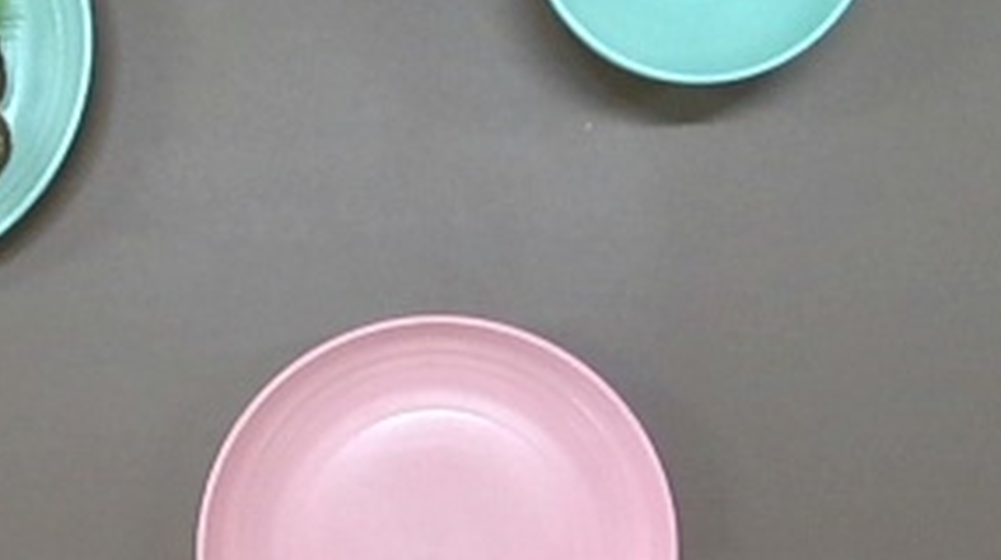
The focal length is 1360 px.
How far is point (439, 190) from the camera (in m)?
0.575
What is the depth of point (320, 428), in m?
0.580
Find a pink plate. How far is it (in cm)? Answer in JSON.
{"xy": [439, 551], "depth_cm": 58.4}
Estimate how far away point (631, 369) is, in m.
0.579
